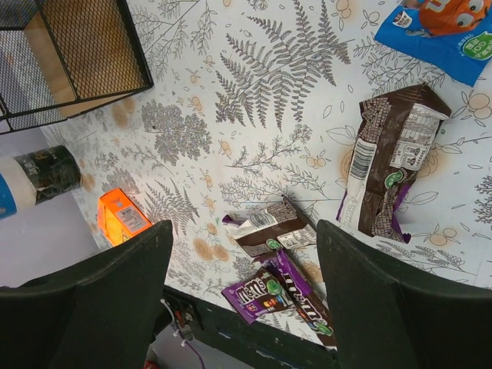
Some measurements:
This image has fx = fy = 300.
Question: If the small purple packet seen at (257,296) were pushed straight toward the brown packet seen at (402,119), which way would it move from the camera's view, right or left?
Answer: right

Question: If the photo were a map with north at the top, would the small purple packet seen at (257,296) be south of the blue packet seen at (444,34)?
Answer: yes

Question: If you subtract the horizontal image position of the small purple packet seen at (257,296) from that of the brown packet seen at (402,119), measured from the left edge, is the result positive?
Answer: yes

Question: If the wrist turned the camera toward the blue packet seen at (444,34), would it be turning left or right?
Answer: right

Question: To drag a selection box from the center of the brown packet seen at (402,119) to the center of the small purple packet seen at (257,296) in top-origin pixel coordinates, would the y displacement be positive or negative?
Answer: positive

Question: Which statement about distance from the camera is true: the small purple packet seen at (257,296) is nearer or the brown packet seen at (402,119) is nearer?
Answer: the brown packet is nearer

